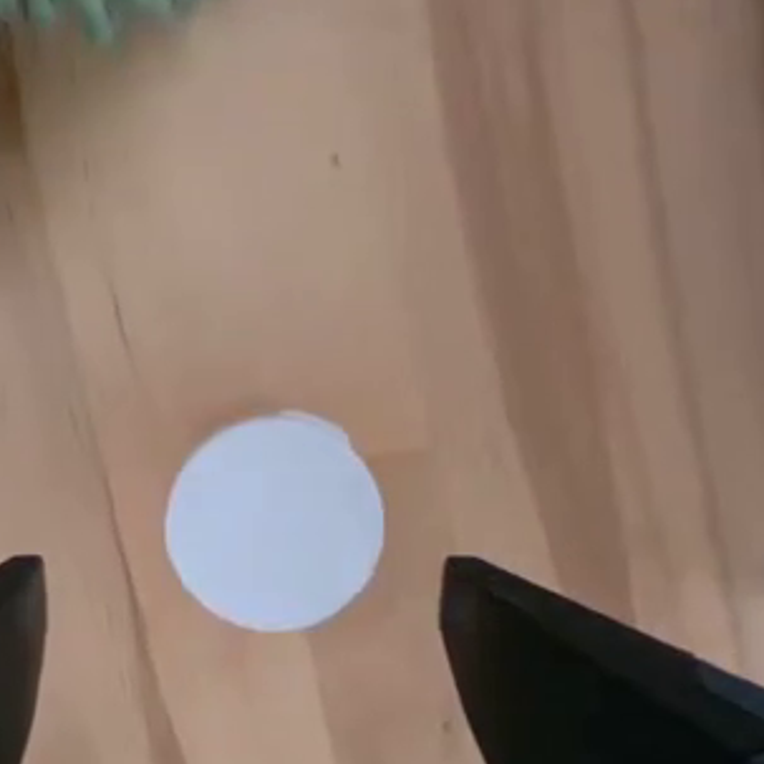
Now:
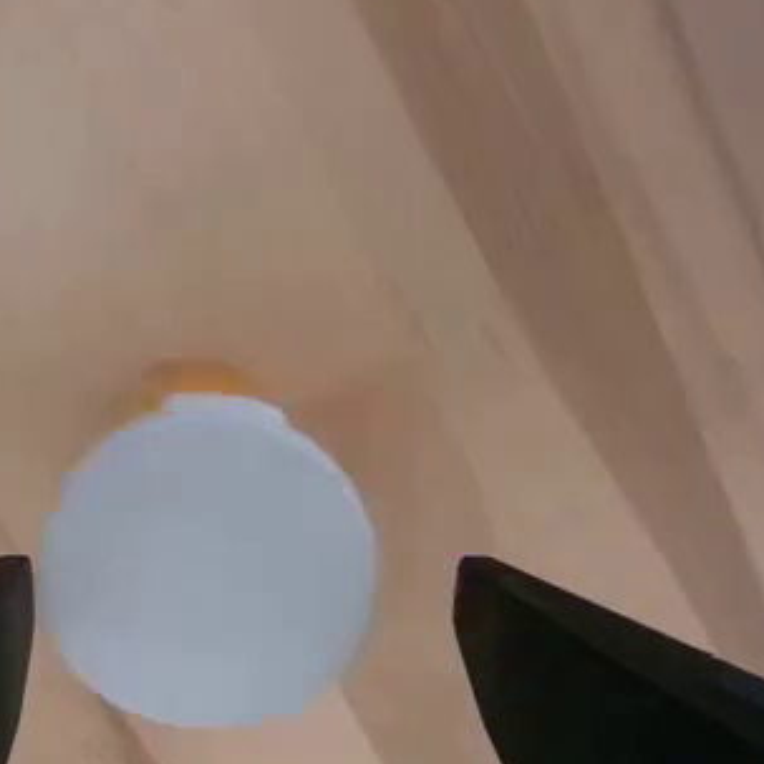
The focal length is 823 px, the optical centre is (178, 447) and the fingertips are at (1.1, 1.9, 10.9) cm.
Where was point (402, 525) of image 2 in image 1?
[399, 557]
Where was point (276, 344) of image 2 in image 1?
[340, 407]
